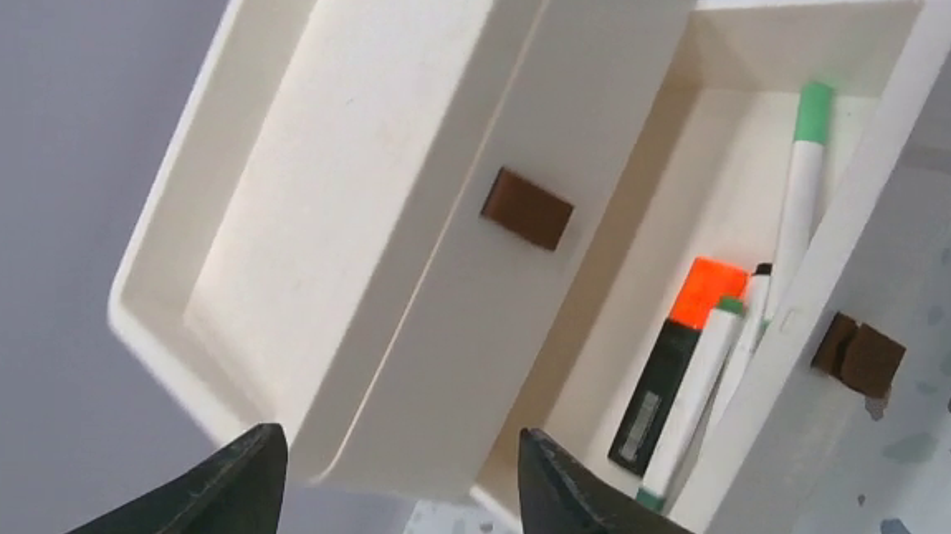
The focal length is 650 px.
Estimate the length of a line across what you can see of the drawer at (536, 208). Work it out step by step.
True size ~ 34.9 cm
Edge pixels: (166, 158), (915, 260)
Size in pixels = sqrt((915 - 166)**2 + (260 - 158)**2) = 756 px
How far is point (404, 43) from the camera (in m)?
0.27
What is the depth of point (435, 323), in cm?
24.8
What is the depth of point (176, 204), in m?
0.35
